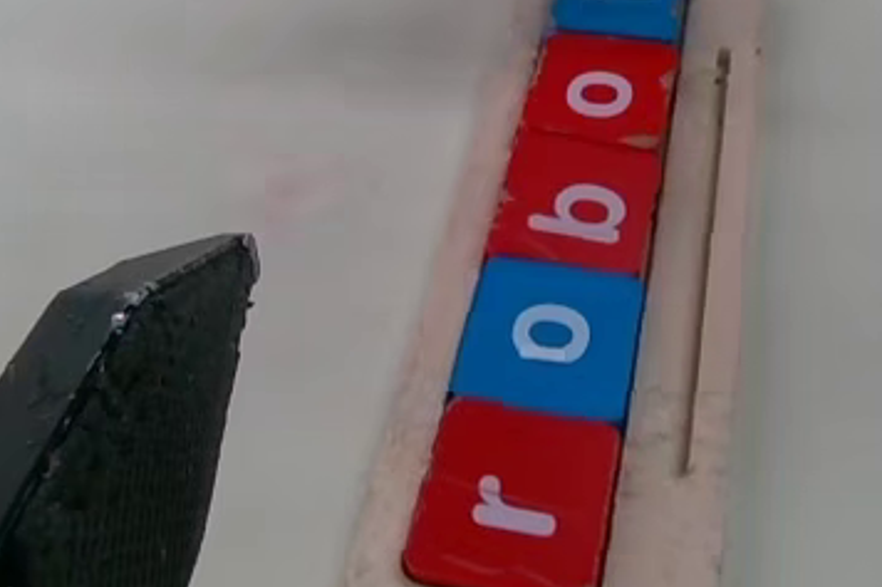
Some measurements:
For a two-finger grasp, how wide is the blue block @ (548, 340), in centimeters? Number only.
3.1
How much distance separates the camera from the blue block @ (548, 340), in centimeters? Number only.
17.6
